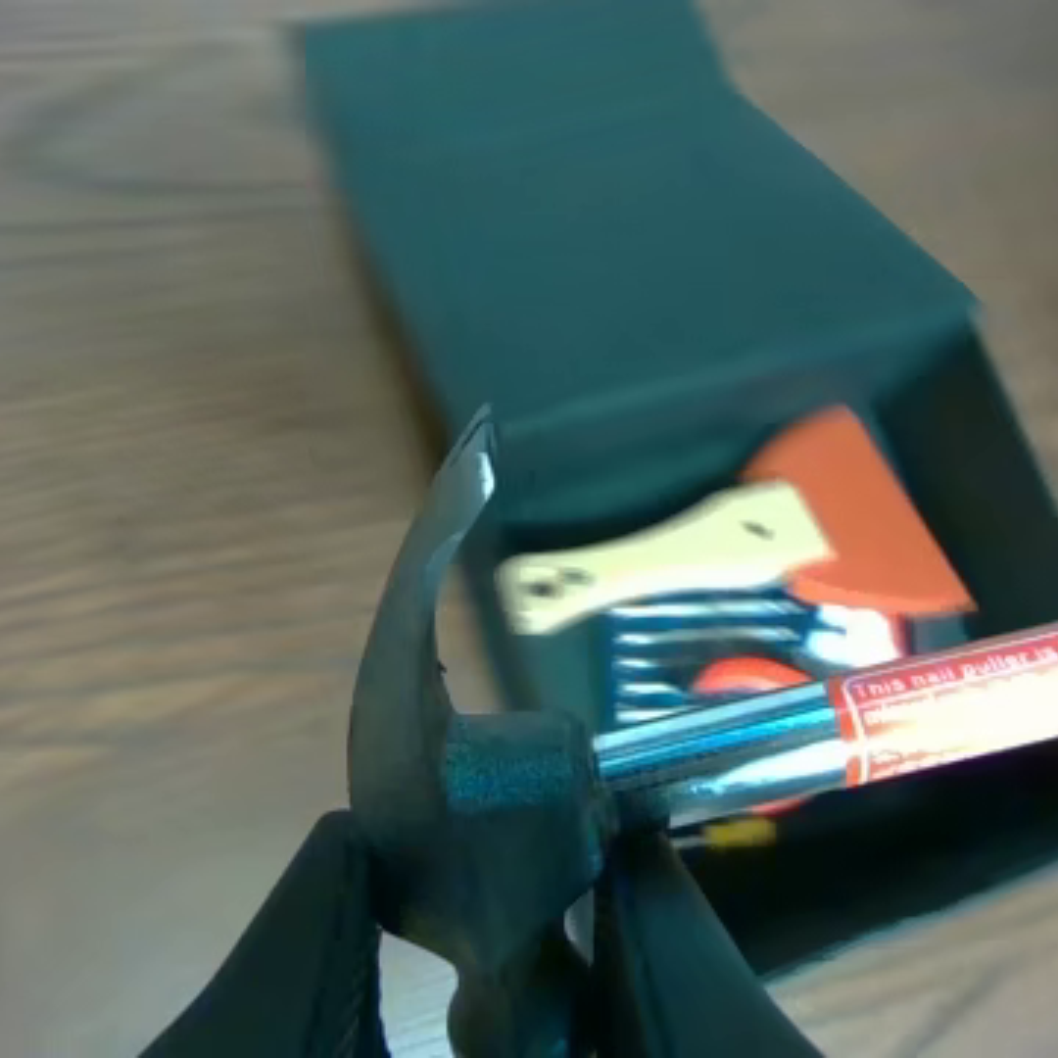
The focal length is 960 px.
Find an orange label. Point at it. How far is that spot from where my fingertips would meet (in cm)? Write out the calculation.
Where the fingertips would meet: pixel (491, 868), depth ≈ 9.5 cm
Orange label: pixel (1006, 692), depth ≈ 9.1 cm
Forward = object depth − fingertip depth = 9.1 − 9.5 = -0.4 cm
Right of the fingertips ≈ 5.0 cm
Down from the fingertips ≈ -1.8 cm
Straight-line distance = √(forward² + right² + down²) = √((-0.4)² + 5.0² + (-1.8)²) = 5.3 cm
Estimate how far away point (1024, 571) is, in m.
0.350
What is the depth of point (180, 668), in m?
0.350
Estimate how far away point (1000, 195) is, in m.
0.461
